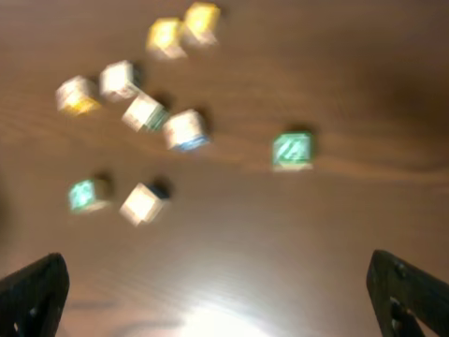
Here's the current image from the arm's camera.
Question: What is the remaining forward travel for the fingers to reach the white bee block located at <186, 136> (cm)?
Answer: The white bee block located at <186, 136>: 24.0 cm.

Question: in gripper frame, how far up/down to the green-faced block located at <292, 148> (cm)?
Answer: You'd move 3.3 cm down.

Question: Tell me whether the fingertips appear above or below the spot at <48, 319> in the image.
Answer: In the image, the fingertips are above the spot at <48, 319>.

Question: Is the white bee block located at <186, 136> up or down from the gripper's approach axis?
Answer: Shift down.

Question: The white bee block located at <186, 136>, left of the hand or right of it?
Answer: That's left.

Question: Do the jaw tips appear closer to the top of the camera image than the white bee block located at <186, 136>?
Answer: No.

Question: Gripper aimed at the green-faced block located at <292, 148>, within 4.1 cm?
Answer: No.

